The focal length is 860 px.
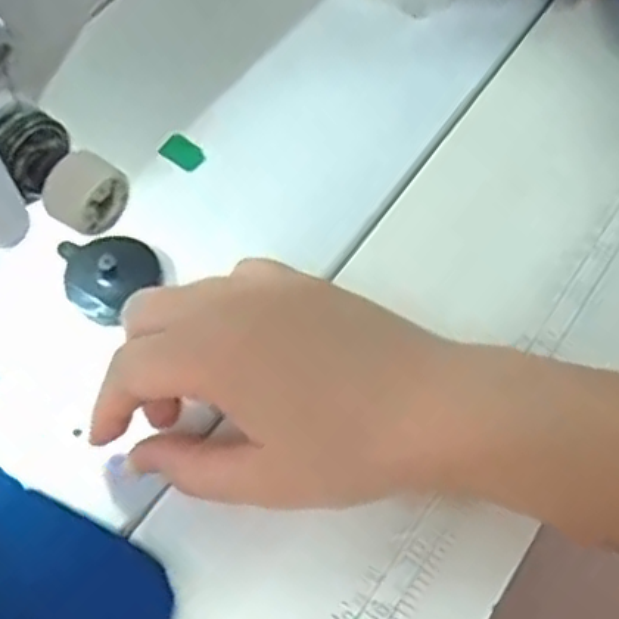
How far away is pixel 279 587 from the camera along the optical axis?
28.6cm

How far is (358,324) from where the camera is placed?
0.278m

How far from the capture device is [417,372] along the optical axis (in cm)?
26.9

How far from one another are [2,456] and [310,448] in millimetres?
120

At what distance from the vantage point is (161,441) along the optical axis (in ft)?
0.955

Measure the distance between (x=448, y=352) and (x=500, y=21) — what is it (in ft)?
0.755

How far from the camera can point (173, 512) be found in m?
0.295

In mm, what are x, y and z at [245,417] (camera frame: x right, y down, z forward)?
(-19, 33, 265)

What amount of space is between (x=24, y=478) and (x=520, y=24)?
32.1 cm

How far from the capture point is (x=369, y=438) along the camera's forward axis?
0.850 ft

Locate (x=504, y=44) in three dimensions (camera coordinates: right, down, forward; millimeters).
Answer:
(100, -135, 438)

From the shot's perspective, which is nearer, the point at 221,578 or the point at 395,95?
the point at 221,578

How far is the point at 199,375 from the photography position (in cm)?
26.9

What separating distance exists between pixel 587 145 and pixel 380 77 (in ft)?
0.345

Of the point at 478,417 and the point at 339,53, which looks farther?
the point at 339,53

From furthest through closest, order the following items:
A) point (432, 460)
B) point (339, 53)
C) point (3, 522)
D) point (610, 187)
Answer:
1. point (339, 53)
2. point (610, 187)
3. point (3, 522)
4. point (432, 460)

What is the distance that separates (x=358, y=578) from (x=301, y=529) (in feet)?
0.085

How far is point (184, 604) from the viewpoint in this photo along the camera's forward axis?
0.931 ft

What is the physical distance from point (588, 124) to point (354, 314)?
0.627ft

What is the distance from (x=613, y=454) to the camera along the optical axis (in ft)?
0.903

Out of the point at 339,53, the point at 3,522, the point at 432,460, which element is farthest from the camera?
the point at 339,53

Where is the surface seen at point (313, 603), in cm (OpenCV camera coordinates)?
(0.1, 9.9, 28.4)

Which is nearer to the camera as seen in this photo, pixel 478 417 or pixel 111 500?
pixel 478 417
